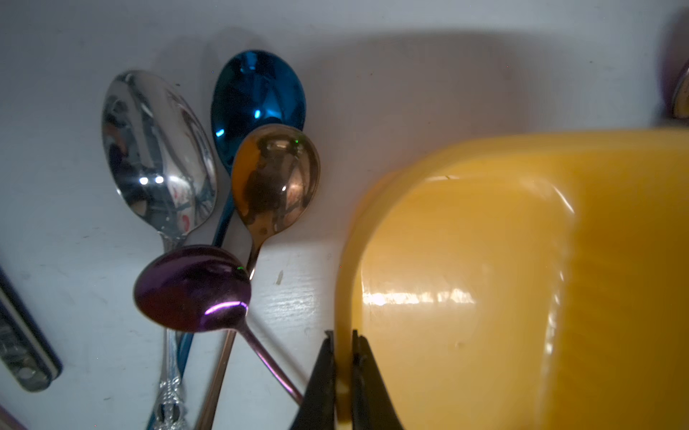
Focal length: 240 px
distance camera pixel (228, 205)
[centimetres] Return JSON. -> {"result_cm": 12.3}
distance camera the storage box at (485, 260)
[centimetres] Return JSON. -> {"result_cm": 14.7}
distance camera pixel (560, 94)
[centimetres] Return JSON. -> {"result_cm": 14.5}
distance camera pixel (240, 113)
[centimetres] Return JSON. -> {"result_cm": 9.8}
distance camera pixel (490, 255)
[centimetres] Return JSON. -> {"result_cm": 14.7}
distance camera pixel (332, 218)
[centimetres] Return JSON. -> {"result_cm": 13.6}
